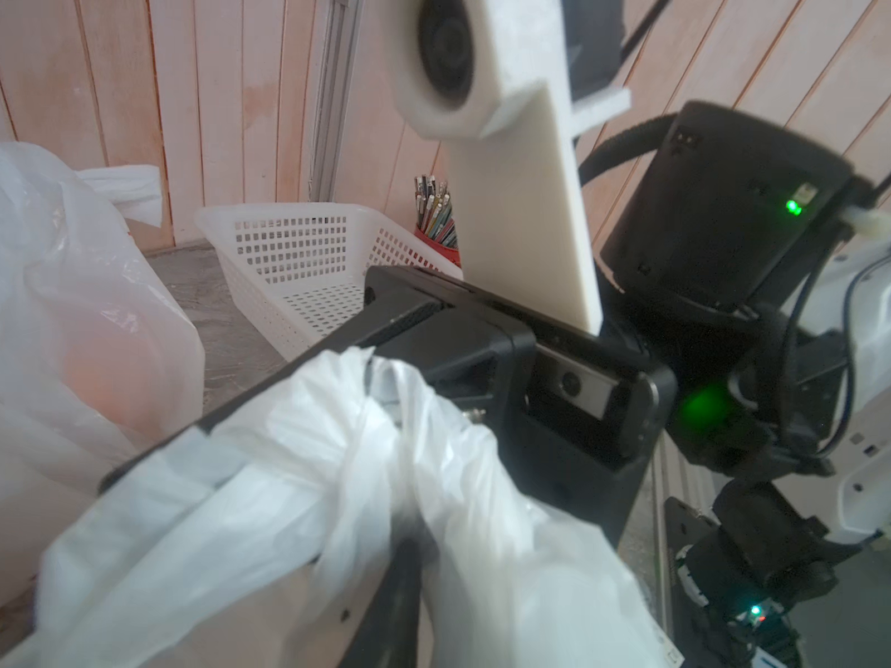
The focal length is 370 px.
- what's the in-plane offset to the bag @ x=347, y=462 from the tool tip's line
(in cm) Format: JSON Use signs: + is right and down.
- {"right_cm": -1.9, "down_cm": -4.1}
